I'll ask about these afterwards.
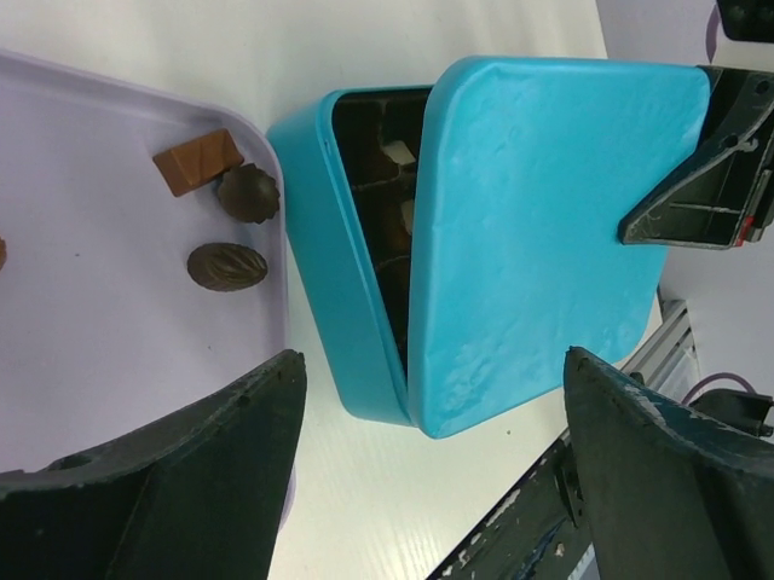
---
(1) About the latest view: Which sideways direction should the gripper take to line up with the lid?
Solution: right
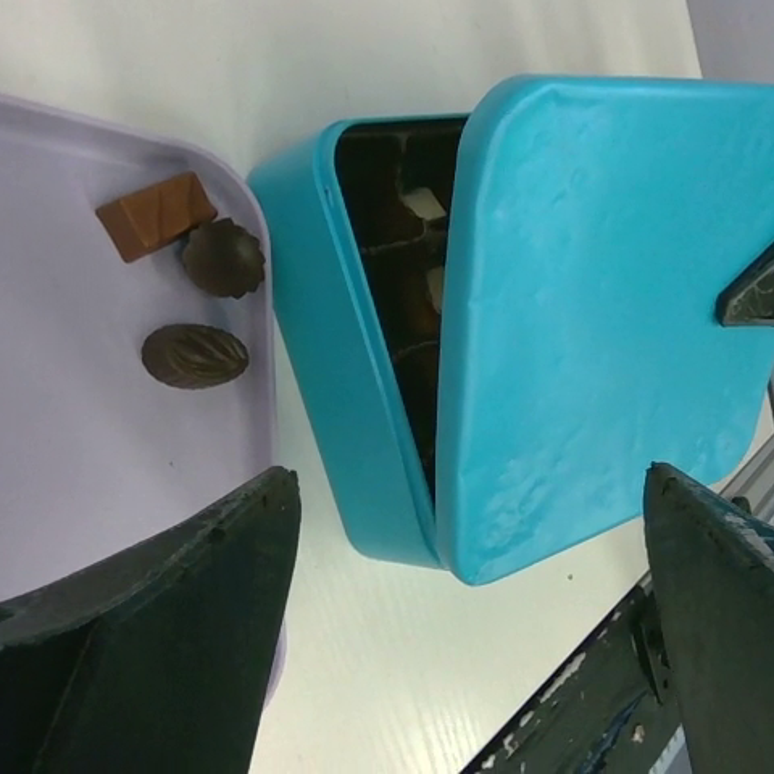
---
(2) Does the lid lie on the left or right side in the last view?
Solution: right
